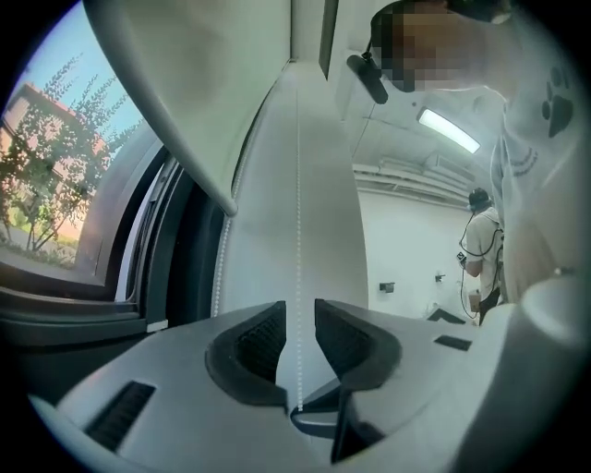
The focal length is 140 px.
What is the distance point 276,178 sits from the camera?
25.3cm

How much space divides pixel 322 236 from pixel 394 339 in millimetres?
181

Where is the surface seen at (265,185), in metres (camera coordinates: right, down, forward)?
(-0.058, -0.093, 0.249)

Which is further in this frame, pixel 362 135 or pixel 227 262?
pixel 362 135

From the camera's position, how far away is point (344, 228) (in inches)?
8.71

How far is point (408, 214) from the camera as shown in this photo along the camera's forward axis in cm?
188.7

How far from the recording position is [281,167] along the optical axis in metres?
0.26

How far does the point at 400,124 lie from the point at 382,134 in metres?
0.26

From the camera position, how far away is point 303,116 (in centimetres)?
32.1

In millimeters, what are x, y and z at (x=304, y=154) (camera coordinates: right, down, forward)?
(16, -171, 273)

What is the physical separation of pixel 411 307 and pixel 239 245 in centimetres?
224.3

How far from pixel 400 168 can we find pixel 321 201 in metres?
2.15

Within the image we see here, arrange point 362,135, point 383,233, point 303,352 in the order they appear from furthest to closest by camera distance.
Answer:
point 383,233 → point 362,135 → point 303,352

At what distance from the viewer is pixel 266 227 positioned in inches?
8.83

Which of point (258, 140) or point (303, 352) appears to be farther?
point (258, 140)

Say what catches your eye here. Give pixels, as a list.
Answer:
- bead cord [298, 213]

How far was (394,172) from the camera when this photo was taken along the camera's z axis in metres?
1.56

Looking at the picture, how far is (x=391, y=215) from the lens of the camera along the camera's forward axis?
6.174ft
